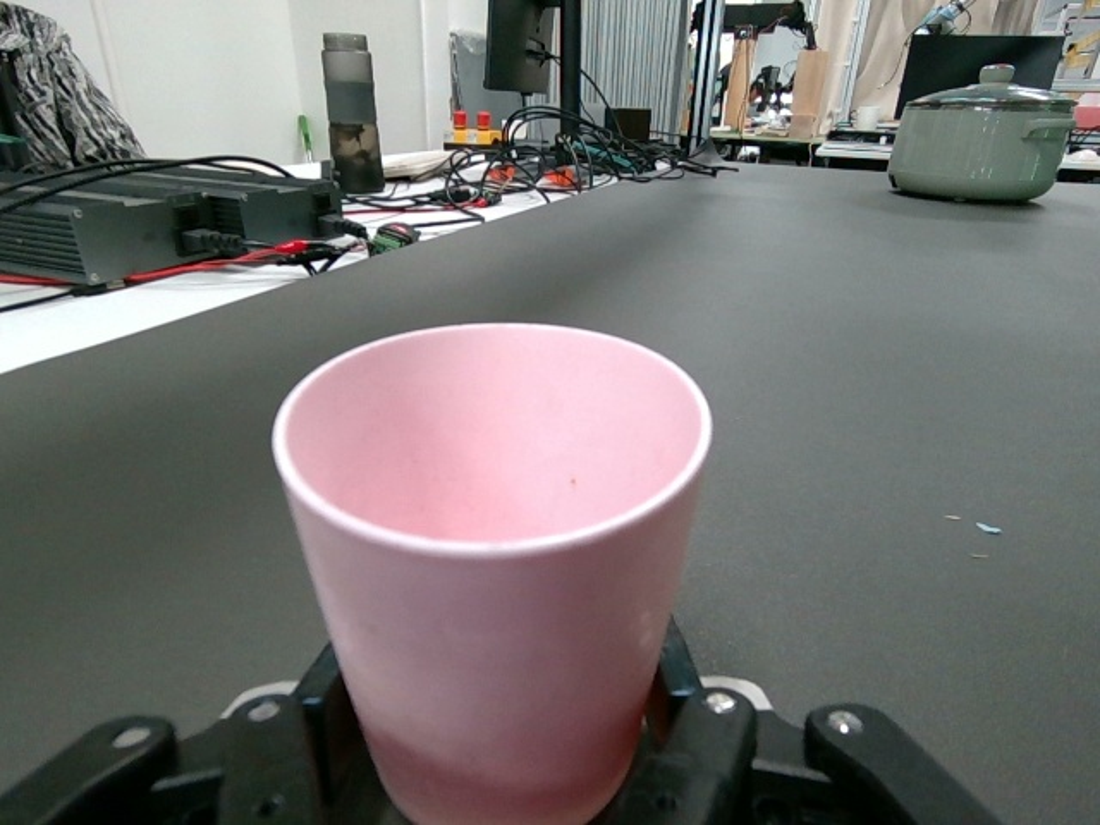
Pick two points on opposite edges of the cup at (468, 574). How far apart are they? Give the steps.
Real span ≈ 5.1 cm
Edges: (311, 574), (679, 574)
Apparent span = 679 - 311 = 368 px
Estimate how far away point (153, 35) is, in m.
2.098
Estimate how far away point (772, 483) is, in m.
0.245
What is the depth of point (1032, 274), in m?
0.583
